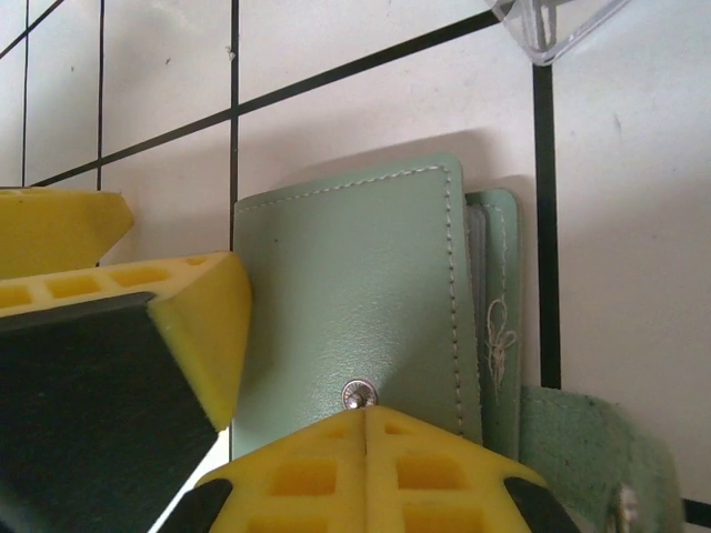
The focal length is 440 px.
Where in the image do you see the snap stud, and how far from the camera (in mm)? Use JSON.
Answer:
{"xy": [358, 393], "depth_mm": 97}

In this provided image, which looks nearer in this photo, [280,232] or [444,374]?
[444,374]

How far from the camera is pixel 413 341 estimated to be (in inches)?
3.58

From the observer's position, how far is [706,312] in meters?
0.075

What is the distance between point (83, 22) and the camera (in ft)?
0.731

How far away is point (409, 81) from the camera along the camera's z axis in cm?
11.0

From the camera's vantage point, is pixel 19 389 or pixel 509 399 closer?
pixel 19 389

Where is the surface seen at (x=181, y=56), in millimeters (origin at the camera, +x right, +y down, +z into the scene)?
(-68, -84, 170)

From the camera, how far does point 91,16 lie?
218 mm

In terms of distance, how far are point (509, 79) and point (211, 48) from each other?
114mm

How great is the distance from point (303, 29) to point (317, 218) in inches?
2.65

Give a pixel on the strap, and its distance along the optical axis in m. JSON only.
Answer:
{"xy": [583, 444], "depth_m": 0.082}

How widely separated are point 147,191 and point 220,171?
0.048 m

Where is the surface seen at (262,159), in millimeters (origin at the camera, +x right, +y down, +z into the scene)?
(-30, -36, 141)

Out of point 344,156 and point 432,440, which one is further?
point 344,156

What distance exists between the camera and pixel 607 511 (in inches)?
3.07

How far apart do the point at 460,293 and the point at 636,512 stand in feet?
0.157

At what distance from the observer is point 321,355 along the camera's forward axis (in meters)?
0.103

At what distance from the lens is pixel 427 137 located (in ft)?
0.351
